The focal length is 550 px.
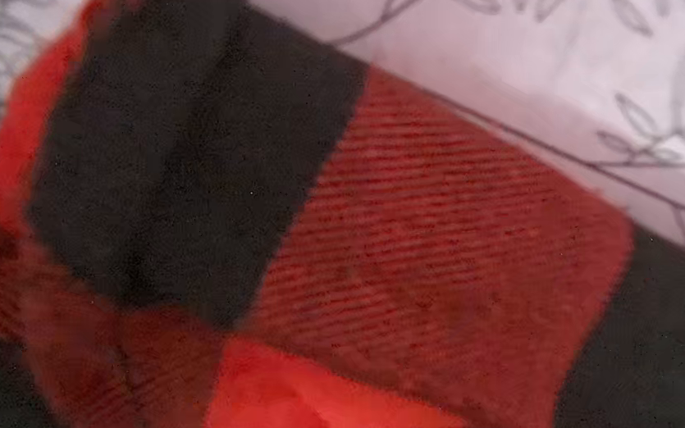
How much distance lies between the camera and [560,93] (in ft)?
0.231

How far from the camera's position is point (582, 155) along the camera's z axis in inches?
2.91

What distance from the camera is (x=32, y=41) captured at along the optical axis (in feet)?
0.237

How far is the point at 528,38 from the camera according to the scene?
0.068m

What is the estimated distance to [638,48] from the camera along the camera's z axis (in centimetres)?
6.7

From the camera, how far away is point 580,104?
7.1cm

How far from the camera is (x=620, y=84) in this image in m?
0.069
